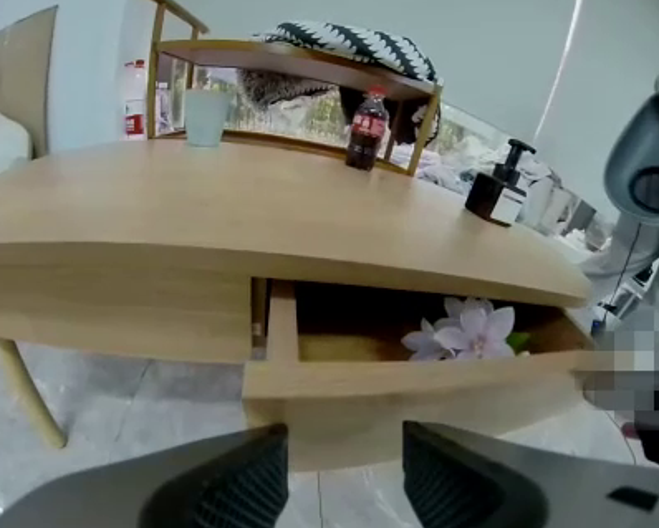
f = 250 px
1. Are the camera and the flower @ (472, 330) more than 0.1m apart? Write 1 for yes and 0 for no.
1
2. Let me know the depth of point (254, 187). Answer in m. Roughly is fine. Digits only.
0.23
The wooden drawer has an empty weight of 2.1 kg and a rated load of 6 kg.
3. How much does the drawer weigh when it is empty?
The drawer weighs 2.1 kg when empty.
4. How far apart, point to point, are the dark bottle @ (363, 136) and the cup @ (204, 115)? Answer in m. Roughly is fine. Digits only.
0.28
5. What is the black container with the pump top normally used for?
It is normally used for dispensing a liquid such as soap or lotion.
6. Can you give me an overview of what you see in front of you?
I see a light wooden table with an open drawer that has pale flowers in it. On top are a wooden rack with a black and white patterned cloth on it, a light-coloured cup, a bottle of dark drink with a red cap and a black pump bottle. The floor is grey tile, and my two gripper fingers are at the bottom of the view.
